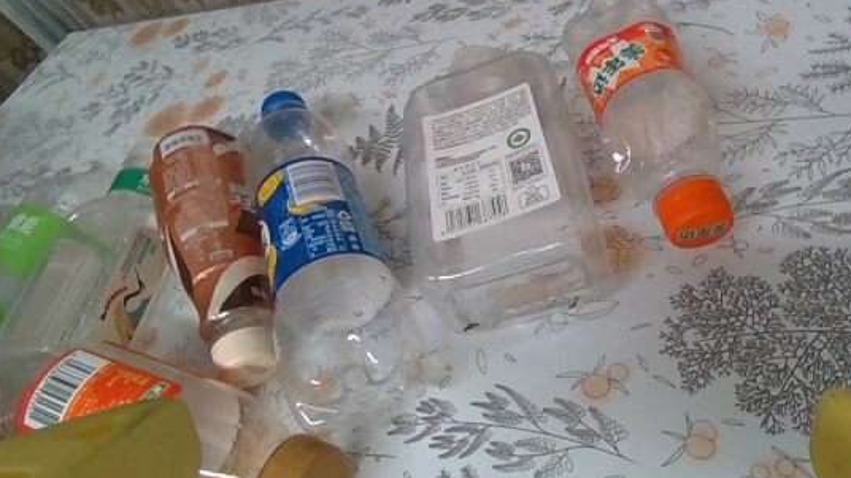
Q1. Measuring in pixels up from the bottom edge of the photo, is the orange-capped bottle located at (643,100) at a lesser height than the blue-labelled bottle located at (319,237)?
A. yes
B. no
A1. B. no

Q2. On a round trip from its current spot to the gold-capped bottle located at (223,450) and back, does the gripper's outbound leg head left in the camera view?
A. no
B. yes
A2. B. yes

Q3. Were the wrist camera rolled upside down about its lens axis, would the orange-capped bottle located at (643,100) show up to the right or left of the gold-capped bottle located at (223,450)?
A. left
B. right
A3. A. left

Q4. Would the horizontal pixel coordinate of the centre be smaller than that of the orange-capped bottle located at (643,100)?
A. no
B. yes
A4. B. yes

